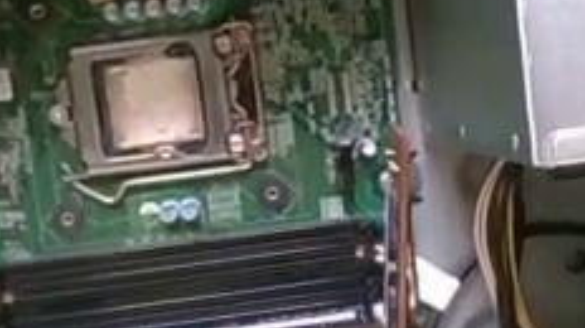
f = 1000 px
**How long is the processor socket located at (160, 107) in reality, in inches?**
2.7 inches

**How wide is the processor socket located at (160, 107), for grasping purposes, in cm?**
4.8 centimeters

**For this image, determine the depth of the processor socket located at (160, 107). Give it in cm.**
35.5 centimeters

